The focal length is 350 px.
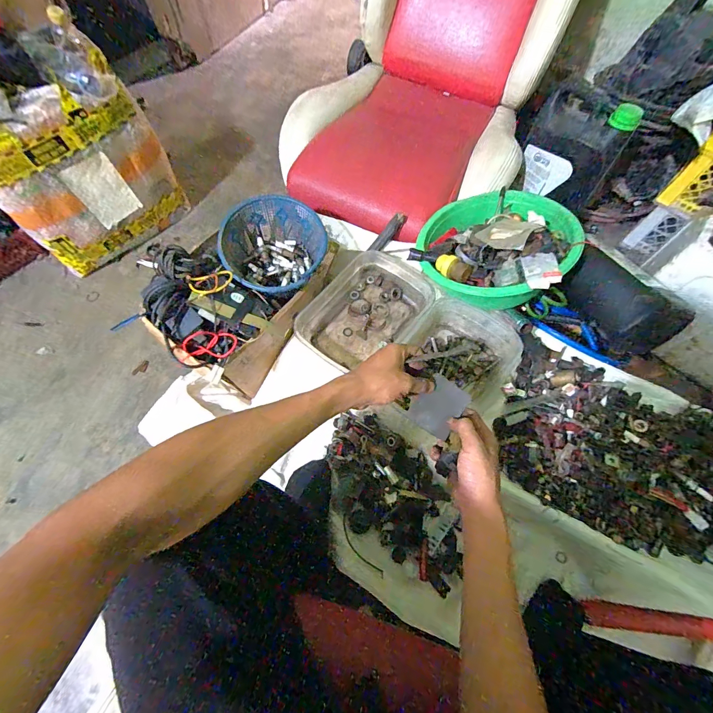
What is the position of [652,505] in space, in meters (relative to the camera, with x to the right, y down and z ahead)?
(0.472, 0.238, 0.561)

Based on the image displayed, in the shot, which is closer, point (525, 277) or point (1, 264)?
point (525, 277)

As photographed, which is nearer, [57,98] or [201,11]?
[57,98]

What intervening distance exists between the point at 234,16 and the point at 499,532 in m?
1.75

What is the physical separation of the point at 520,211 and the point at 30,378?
1083 millimetres

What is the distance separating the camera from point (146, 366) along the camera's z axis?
79.8 cm

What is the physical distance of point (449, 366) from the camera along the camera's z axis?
640 mm

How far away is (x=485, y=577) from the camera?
36.9 cm

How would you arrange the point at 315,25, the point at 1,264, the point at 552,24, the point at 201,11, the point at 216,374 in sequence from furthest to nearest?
the point at 315,25 > the point at 201,11 > the point at 1,264 > the point at 552,24 > the point at 216,374

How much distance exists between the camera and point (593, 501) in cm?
55.4

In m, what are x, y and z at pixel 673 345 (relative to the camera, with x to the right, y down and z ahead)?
(0.661, -0.022, 0.733)

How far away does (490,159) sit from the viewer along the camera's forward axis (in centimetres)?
75.8

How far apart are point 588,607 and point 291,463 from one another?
0.61 metres

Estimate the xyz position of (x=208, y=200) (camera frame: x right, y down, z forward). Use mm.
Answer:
(-414, -435, 980)

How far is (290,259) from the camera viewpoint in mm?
696

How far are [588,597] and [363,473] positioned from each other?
1.523 feet

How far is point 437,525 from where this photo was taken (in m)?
0.66

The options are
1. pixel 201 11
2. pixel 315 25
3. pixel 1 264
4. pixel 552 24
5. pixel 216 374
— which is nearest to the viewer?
pixel 216 374

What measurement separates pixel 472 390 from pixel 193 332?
1.639ft

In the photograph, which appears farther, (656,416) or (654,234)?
(654,234)

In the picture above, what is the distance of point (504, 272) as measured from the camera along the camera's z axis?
0.57 meters

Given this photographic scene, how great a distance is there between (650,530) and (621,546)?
0.07 meters

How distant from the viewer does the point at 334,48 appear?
130.5 cm
